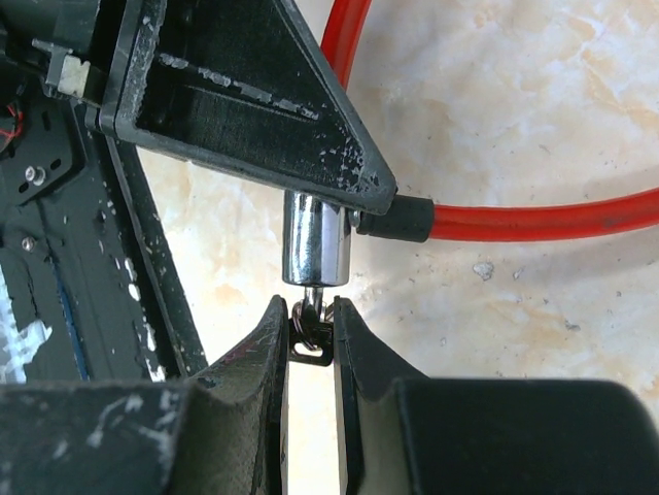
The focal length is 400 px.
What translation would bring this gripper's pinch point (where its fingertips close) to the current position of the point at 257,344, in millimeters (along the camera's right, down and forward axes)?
(-14, 3, -51)

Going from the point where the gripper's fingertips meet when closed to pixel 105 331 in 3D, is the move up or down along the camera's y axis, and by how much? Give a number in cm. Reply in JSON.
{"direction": "down", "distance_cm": 3.4}

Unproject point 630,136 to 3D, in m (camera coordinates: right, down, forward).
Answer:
(0.129, -0.049, 0.171)

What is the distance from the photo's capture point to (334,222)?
133mm

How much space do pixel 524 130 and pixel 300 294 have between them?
0.453ft

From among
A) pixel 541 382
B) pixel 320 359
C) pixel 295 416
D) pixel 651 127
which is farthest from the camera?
pixel 295 416

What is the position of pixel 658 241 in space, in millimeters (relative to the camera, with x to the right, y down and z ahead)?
(137, -4, 166)

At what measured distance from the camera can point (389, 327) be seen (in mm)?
204

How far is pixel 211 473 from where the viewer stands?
0.136 ft

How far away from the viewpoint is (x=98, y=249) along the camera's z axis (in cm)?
27.5

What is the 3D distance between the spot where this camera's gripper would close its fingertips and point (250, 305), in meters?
0.09

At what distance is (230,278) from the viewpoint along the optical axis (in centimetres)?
23.9

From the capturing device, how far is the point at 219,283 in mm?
241

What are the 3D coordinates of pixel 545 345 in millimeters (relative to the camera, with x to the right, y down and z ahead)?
(96, 42, 179)

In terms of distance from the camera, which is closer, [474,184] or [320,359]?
[320,359]

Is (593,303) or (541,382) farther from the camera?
(593,303)

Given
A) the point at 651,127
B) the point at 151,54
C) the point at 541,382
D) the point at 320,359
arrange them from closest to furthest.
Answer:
the point at 541,382, the point at 151,54, the point at 320,359, the point at 651,127

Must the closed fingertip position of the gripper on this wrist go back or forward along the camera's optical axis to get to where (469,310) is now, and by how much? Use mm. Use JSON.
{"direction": "forward", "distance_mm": 42}

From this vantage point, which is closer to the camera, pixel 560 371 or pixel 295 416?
pixel 560 371

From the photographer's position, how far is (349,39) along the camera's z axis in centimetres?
14.0

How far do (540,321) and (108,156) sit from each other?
290mm

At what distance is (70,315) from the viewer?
27.6cm

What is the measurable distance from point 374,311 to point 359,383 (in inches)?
5.33

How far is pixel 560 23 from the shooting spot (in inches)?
7.20

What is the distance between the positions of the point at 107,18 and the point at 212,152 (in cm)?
4.4

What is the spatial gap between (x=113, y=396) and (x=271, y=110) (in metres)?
0.10

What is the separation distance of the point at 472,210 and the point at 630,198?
0.197ft
